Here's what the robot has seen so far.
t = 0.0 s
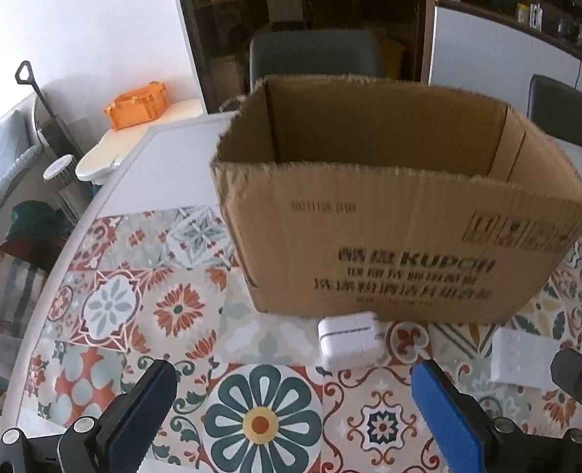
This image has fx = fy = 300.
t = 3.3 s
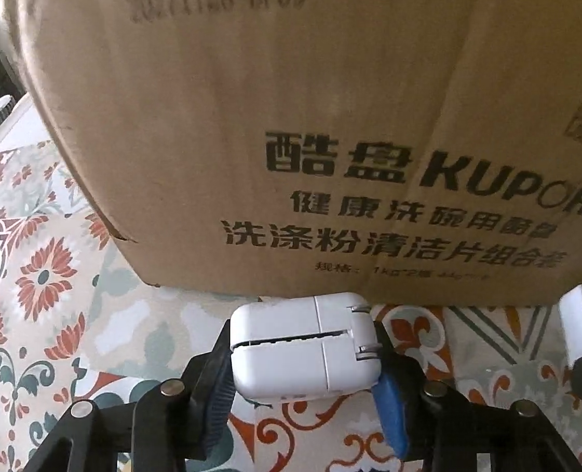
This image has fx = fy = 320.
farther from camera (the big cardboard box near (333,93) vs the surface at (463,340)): the surface at (463,340)
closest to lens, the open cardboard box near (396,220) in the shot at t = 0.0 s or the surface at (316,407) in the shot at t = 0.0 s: the open cardboard box near (396,220) in the shot at t = 0.0 s
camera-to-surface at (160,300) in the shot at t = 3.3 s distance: 0.147 meters
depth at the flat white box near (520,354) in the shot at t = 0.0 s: 0.183 meters
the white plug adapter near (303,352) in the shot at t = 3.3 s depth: 0.087 meters
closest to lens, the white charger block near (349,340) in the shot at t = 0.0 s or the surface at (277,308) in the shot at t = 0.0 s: the white charger block near (349,340) in the shot at t = 0.0 s
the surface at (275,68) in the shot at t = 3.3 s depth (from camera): 0.056 meters
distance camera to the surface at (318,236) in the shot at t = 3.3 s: 0.100 meters
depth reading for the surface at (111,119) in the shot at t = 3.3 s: 0.066 meters
